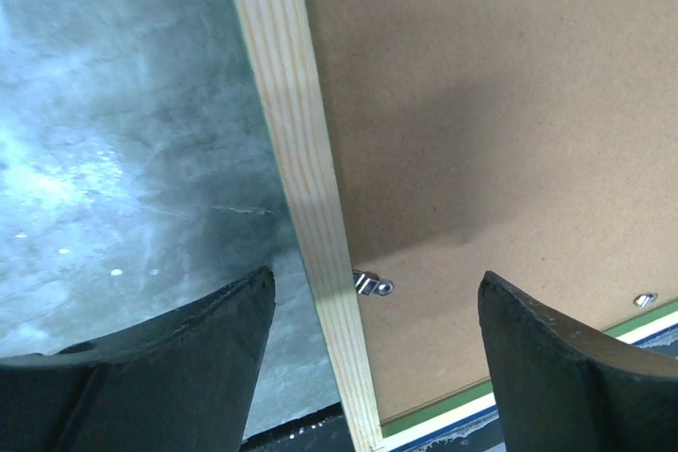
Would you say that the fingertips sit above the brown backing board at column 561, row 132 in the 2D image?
No.
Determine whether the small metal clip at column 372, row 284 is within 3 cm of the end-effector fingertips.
yes
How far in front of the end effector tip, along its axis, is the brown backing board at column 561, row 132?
Roughly 4.8 cm ahead of the tips.
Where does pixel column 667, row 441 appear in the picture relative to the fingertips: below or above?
Pixel column 667, row 441 appears below the fingertips in the picture.
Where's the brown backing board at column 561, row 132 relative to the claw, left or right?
The brown backing board at column 561, row 132? right.
